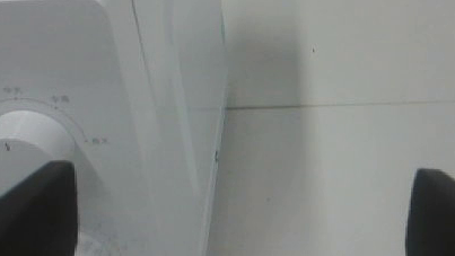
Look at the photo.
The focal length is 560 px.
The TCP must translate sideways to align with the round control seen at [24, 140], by 3.5 inches to the left.
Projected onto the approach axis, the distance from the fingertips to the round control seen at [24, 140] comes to 4.1 inches.
